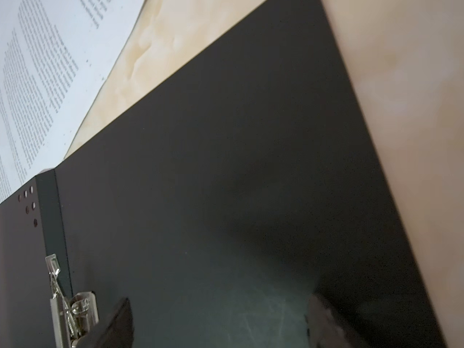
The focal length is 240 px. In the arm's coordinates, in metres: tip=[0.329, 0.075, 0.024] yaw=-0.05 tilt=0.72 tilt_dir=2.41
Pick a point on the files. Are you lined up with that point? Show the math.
Files: at (50, 40)
Going straight down, the gripper lands at: (238, 292)
Offset right in the image ≈ -0.181 m
Offset up in the image ≈ 0.149 m
Image right, in the arm's axes = (cos(yaw), sin(yaw)) = (cos(-0.05), sin(-0.05)) = (0.999, -0.050)
Image up, in the arm's axes = (-sin(yaw), cos(yaw)) = (0.050, 0.999)
Move = offset right · image right + offset up · image up = -0.181 · (0.999, -0.050) + 0.149 · (0.050, 0.999) = (-0.173, 0.158) m
New position = tip + move = (0.329, 0.075) + (-0.173, 0.158) = (0.156, 0.233) m
Distance to move = √((-0.173)² + 0.158²) = 0.234 m
Lined up (within 0.02 m)? 0.234 ≥ 0.02, so no
